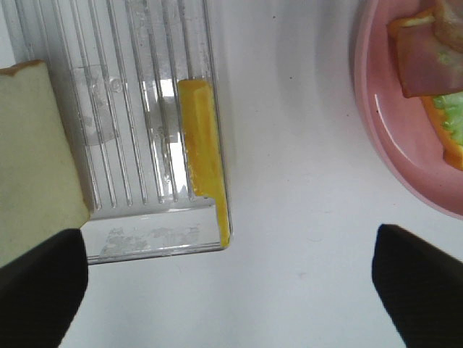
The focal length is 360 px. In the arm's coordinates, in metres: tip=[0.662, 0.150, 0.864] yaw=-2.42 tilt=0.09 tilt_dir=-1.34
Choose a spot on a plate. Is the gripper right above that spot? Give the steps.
Plate: at (398, 125)
Going straight down, the gripper lands at: (223, 185)
Offset right in the image ≈ 0.120 m
Offset up in the image ≈ 0.020 m
Image right, in the arm's axes = (cos(yaw), sin(yaw)) = (cos(-2.42), sin(-2.42)) = (-0.751, -0.661)
Image up, in the arm's axes = (-sin(yaw), cos(yaw)) = (0.661, -0.751)
Move = offset right × image right + offset up × image up = 0.120 × (-0.751, -0.661) + 0.020 × (0.661, -0.751) = (-0.077, -0.094) m
Target = tip + move = (0.662, 0.150) + (-0.077, -0.094) = (0.585, 0.056) m
Length of the move = √((-0.077)² + (-0.094)²) = 0.122 m
Lined up (within 0.02 m)? 0.122 ≥ 0.02, so no
